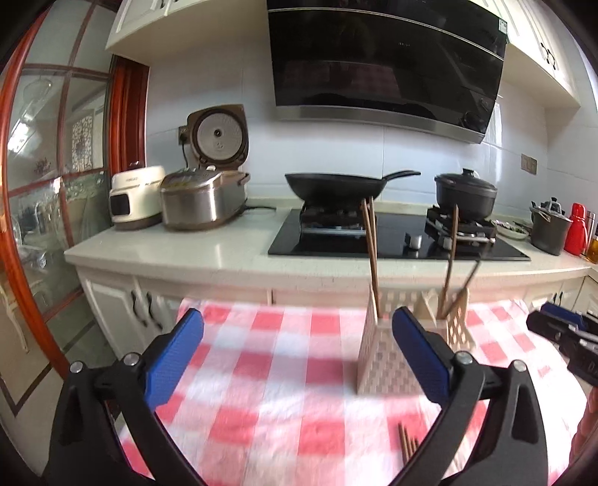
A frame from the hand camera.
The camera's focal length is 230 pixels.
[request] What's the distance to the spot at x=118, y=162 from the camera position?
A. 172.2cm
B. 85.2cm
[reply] B.
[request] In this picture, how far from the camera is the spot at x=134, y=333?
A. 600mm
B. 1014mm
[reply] A.
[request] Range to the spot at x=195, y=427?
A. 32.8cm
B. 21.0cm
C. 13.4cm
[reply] B.
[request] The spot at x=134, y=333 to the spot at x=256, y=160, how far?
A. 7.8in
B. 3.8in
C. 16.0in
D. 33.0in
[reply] D.
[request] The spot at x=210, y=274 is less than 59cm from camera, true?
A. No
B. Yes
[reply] B.
